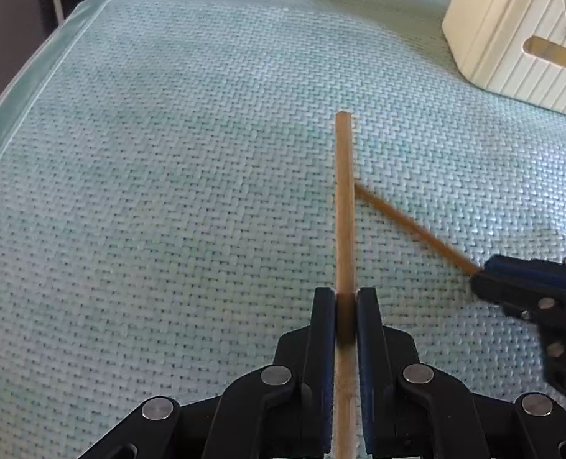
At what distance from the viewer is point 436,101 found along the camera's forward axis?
10.44 inches

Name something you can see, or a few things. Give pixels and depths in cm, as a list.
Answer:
- teal-matted desk (158, 163): 21.1 cm

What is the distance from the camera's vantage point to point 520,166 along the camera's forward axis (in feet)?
0.77

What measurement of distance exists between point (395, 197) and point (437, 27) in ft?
0.81

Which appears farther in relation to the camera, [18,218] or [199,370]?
[18,218]

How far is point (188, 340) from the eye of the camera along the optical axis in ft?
0.53

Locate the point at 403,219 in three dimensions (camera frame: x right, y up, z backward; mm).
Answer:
(65, 5, -201)

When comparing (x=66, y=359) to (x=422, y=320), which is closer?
(x=66, y=359)

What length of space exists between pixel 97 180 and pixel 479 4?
12.40 inches

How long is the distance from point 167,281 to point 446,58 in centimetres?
30.1

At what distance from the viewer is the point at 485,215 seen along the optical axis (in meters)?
0.21

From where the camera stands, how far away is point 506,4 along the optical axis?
0.706 ft

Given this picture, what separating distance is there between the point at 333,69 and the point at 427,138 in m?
0.09

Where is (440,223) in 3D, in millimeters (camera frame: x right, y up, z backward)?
(89, 3, -205)

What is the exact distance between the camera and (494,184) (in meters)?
0.22

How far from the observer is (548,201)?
219mm

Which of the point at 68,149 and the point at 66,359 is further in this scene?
the point at 68,149

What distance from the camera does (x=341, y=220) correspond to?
0.14m
